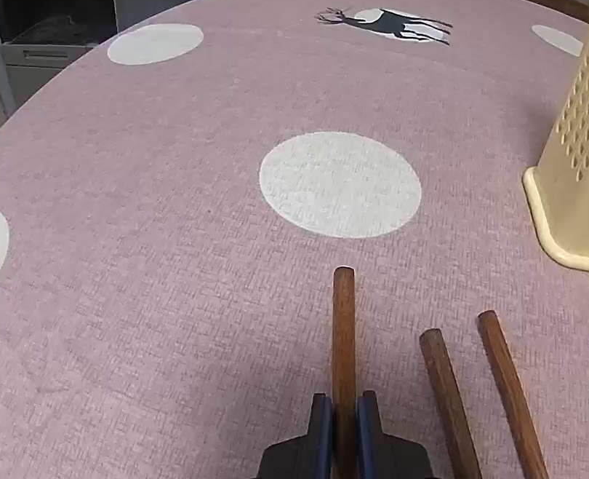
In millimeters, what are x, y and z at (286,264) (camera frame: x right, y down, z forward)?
(-3, 9, 165)

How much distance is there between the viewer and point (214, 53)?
0.917 ft

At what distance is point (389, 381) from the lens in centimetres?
13.5

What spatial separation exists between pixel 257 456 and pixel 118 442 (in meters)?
0.044

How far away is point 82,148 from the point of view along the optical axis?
0.695 ft

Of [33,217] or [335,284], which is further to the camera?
[33,217]

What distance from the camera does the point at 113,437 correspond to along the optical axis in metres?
0.120

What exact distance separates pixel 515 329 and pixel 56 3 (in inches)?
34.87

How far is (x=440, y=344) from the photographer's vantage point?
13.8 cm

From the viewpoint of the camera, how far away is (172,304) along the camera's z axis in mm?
152

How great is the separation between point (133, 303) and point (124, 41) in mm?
239

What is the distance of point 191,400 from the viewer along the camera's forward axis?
0.129m

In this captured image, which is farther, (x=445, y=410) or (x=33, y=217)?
(x=33, y=217)

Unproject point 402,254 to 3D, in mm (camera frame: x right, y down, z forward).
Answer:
(42, 5, 169)

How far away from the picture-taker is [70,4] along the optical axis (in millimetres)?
652

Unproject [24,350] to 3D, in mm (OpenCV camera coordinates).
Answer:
(-100, 37, 138)

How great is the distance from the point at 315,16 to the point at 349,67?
95 mm

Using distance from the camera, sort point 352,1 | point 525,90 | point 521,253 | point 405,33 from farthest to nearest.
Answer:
point 352,1
point 405,33
point 525,90
point 521,253

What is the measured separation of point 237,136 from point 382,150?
0.071 meters

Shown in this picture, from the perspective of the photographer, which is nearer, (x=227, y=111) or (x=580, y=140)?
(x=580, y=140)

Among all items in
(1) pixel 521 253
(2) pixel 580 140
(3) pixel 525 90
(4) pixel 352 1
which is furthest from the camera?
(4) pixel 352 1

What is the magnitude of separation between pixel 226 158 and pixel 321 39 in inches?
5.81

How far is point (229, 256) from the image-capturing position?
0.547 feet
